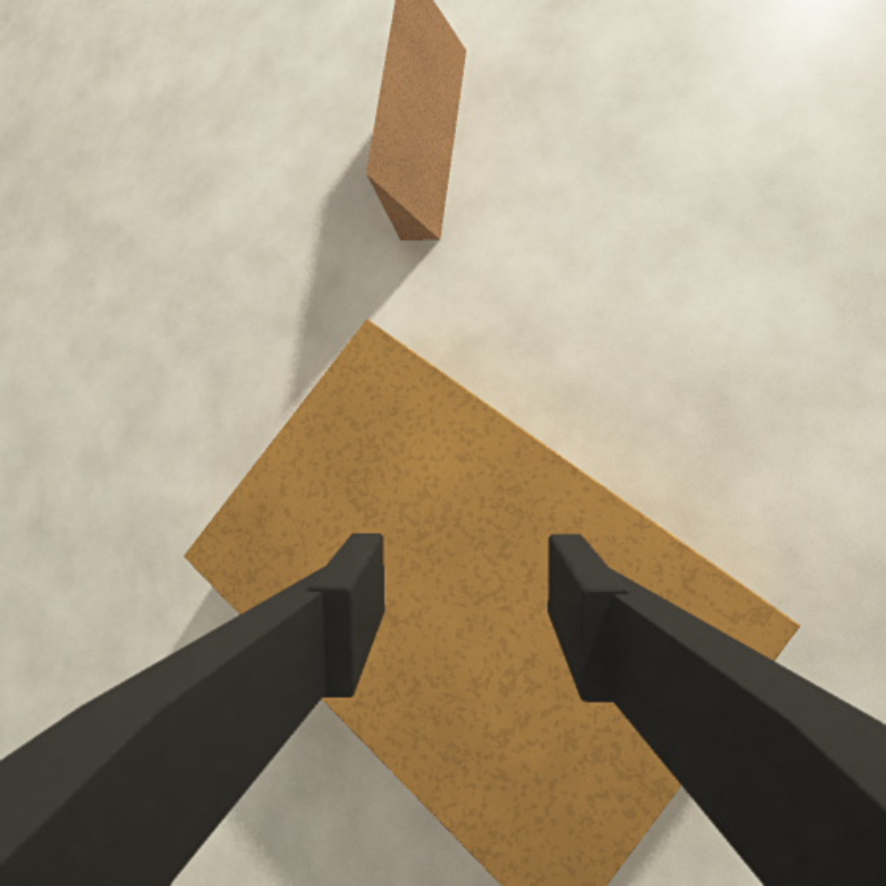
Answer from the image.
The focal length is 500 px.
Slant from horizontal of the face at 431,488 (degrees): 0
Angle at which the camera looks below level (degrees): 74
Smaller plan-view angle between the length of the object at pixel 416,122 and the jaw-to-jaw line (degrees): 83
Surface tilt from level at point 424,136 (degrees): 67
